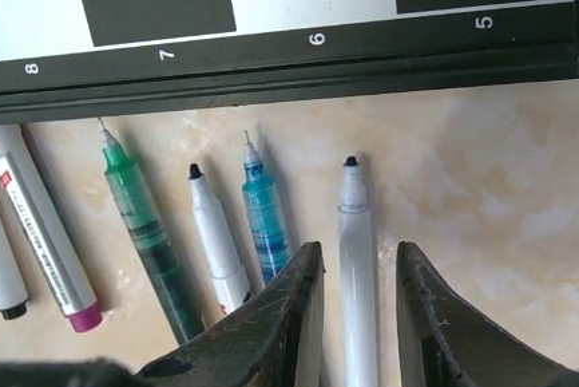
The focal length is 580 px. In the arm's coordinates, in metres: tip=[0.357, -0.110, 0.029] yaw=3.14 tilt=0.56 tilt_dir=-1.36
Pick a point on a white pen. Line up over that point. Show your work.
White pen: at (355, 293)
Going straight down, the gripper lands at: (365, 240)
Gap right in the picture: about -0.003 m
Gap up in the picture: about -0.016 m
Picture right, in the arm's axes = (cos(yaw), sin(yaw)) = (cos(3.14), sin(3.14)) = (-1.000, 0.002)
Picture up, in the arm's axes = (-sin(yaw), cos(yaw)) = (-0.002, -1.000)
Move = gap right * picture right + gap up * picture up = -0.003 * (-1.000, 0.002) + (-0.016) * (-0.002, -1.000) = (0.003, 0.016) m
Goal = tip + move = (0.357, -0.110) + (0.003, 0.016) = (0.360, -0.094) m
Distance to move = sqrt(0.003^2 + 0.016^2) = 0.016 m
Already lined up (within 0.02 m)? 0.016 < 0.02, so yes
